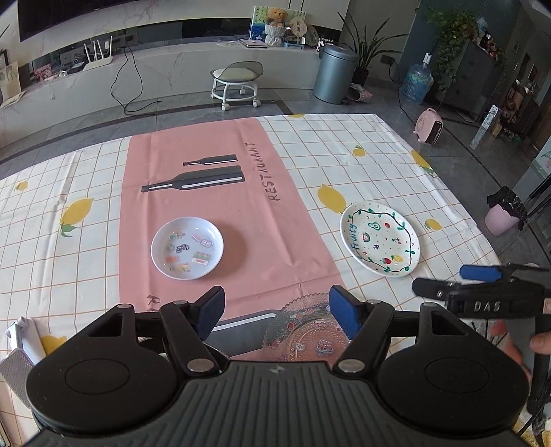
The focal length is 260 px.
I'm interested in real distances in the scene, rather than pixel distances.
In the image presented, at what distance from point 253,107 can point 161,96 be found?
0.609 m

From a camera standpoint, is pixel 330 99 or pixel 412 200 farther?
pixel 330 99

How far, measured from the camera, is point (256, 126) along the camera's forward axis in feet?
1.756

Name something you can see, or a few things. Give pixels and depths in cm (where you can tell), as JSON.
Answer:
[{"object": "pink heater", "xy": [429, 127], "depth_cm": 142.8}, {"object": "small white bowl", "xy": [187, 247], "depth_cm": 32.8}, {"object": "clear cut-glass plate", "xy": [307, 330]}, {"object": "worktop", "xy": [378, 143], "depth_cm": 58.1}]

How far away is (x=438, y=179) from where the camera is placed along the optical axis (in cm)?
54.9

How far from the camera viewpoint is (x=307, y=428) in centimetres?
4.1

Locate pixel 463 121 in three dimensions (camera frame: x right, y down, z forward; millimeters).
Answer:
(2221, -1286, 2250)

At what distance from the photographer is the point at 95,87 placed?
1.094 m

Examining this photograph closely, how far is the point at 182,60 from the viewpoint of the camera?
1.222 meters

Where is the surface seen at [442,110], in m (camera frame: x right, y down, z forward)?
(1.838, -1.320, 2.191)

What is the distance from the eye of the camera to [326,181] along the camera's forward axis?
456 mm

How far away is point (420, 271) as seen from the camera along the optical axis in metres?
0.368

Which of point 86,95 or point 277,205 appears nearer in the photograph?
point 277,205

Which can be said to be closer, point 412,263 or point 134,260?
point 134,260

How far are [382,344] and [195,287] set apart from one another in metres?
0.267

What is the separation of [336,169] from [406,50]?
7.851ft

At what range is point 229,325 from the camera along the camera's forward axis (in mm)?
279

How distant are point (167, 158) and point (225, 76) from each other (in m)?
1.064
